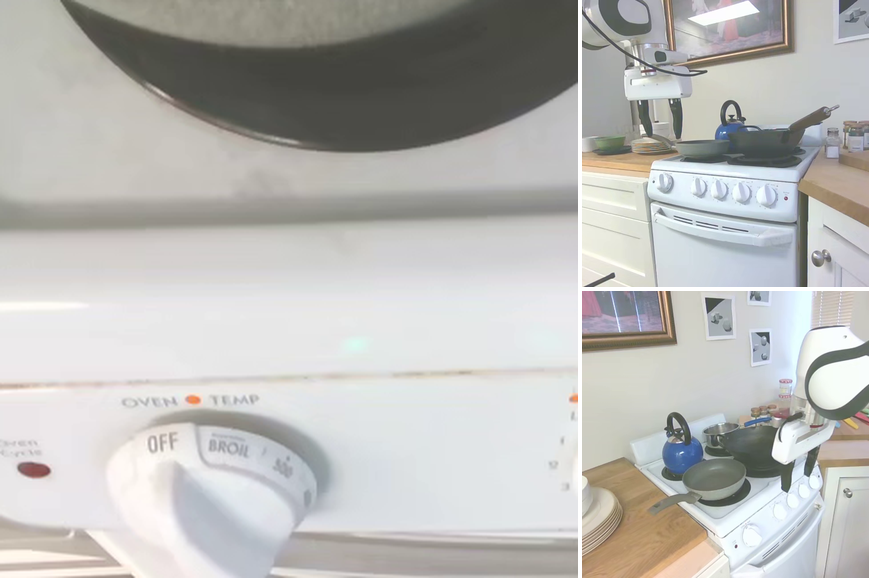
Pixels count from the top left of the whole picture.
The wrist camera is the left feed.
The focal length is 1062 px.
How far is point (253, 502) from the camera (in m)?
0.306
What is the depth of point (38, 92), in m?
0.278
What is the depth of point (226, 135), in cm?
27.6
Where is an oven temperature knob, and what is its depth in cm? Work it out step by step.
Position in the image: (209, 500)
Edges: (163, 548), (259, 434)
Apparent size = √((259 - 163)² + (548 - 434)²) = 149 px
True size ≈ 4.3 cm
Depth = focal length · true size / apparent size = 1062 · 4.3 / 149 = 30.6 cm
